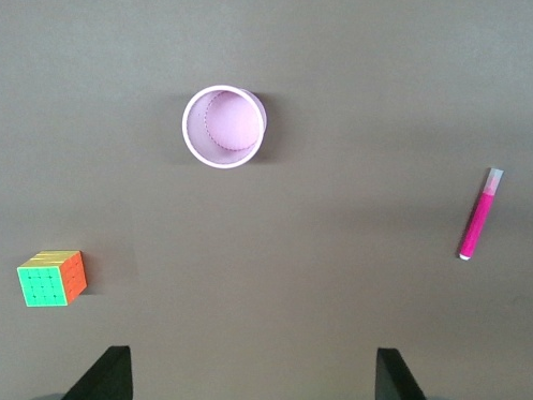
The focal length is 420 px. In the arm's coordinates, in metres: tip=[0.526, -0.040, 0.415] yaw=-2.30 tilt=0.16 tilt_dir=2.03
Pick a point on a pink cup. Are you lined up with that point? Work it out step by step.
Pink cup: pixel (225, 118)
Where the gripper would land: (289, 190)
Offset right in the image ≈ -0.081 m
Offset up in the image ≈ 0.099 m
Image right, in the arm's axes = (cos(yaw), sin(yaw)) = (cos(-2.30), sin(-2.30)) = (-0.666, -0.746)
Image up, in the arm's axes = (-sin(yaw), cos(yaw)) = (0.746, -0.666)
Move = offset right · image right + offset up · image up = -0.081 · (-0.666, -0.746) + 0.099 · (0.746, -0.666) = (0.128, -0.006) m
Goal = tip + move = (0.526, -0.040) + (0.128, -0.006) = (0.654, -0.046) m
Distance to move = √(0.128² + (-0.006)²) = 0.128 m
Lined up (within 0.02 m)? 0.128 ≥ 0.02, so no
